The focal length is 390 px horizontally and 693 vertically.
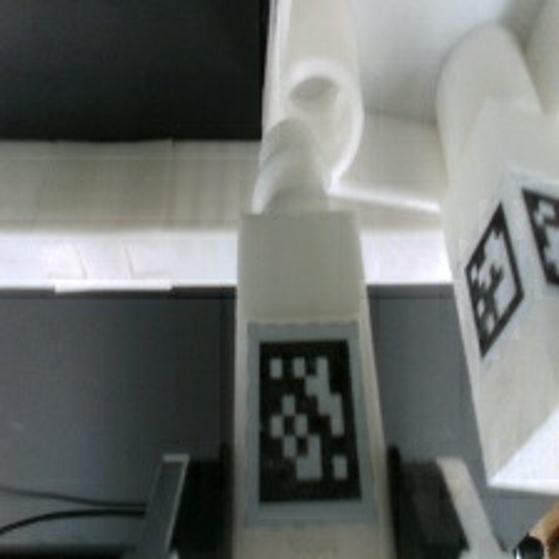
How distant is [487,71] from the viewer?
14.5cm

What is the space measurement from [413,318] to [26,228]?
20.4 cm

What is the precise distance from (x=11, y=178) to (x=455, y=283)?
0.182 m

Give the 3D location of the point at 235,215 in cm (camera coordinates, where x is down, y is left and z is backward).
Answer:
(-1.4, 2.0, -16.4)

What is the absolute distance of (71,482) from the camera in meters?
0.356

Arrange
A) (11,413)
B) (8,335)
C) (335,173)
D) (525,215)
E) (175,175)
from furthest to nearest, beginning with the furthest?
1. (11,413)
2. (8,335)
3. (175,175)
4. (335,173)
5. (525,215)

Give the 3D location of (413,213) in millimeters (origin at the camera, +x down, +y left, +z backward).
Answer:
(-14, -53, -161)

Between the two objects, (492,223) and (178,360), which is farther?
(178,360)

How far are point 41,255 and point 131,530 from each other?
30.3 cm

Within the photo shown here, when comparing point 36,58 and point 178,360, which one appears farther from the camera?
point 178,360

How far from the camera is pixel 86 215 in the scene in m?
0.162

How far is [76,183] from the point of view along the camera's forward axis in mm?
168

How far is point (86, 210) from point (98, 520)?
0.994 feet

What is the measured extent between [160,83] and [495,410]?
0.140 meters

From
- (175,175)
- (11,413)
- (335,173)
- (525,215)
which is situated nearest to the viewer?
(525,215)

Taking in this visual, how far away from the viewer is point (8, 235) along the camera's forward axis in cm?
15.9

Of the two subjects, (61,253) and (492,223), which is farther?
(61,253)

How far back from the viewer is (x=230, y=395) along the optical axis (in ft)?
0.939

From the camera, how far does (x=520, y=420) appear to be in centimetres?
10.9

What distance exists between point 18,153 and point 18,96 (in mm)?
15

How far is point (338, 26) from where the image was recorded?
0.465 feet

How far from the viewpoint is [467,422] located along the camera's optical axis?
30.9 centimetres

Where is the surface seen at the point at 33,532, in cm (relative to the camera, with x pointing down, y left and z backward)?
(15.4, 26.5, -41.7)
